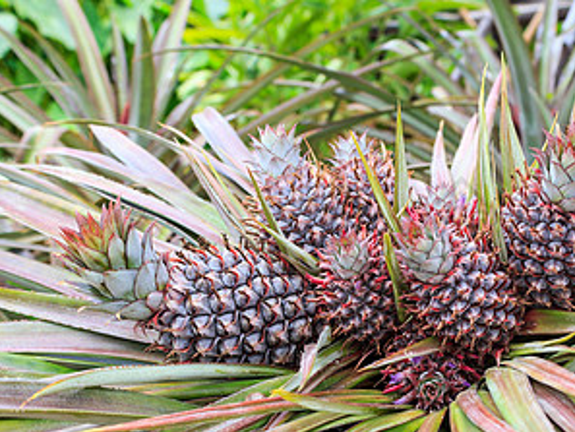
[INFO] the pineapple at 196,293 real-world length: 206 mm
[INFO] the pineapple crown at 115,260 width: 91 mm
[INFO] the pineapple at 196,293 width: 90 mm
